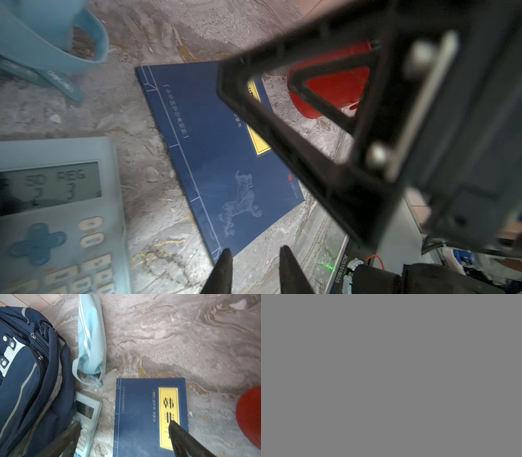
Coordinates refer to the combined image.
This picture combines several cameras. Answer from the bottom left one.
Could you estimate how far the light-blue calculator at x=87, y=411 is from the fingertips of the gripper, in centimetres? Approximately 14.3 centimeters.
